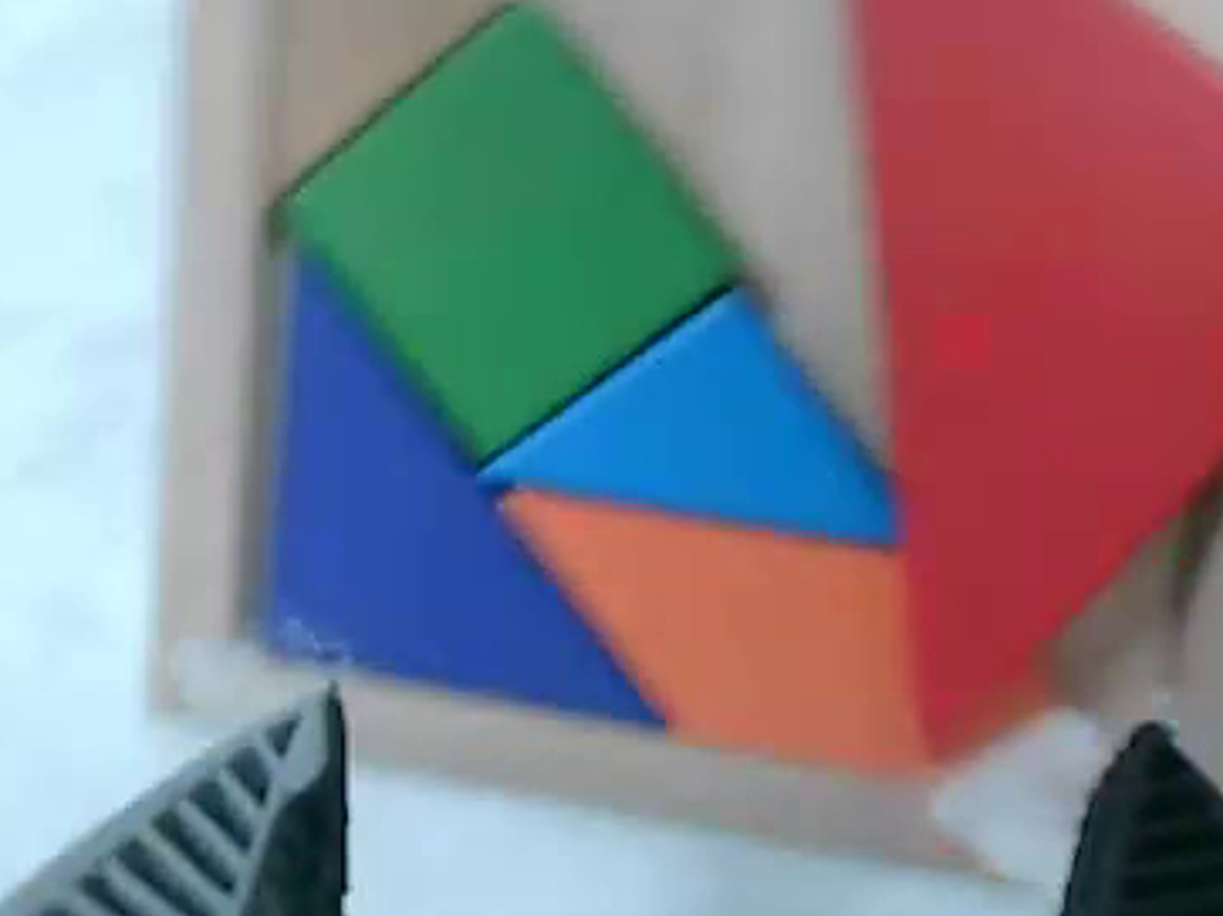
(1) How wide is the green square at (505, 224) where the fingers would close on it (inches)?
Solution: 1.5 in.
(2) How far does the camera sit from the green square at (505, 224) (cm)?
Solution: 17.4 cm.
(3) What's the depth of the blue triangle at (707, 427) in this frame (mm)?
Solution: 177 mm.
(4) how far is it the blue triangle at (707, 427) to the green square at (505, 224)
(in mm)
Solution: 33 mm.
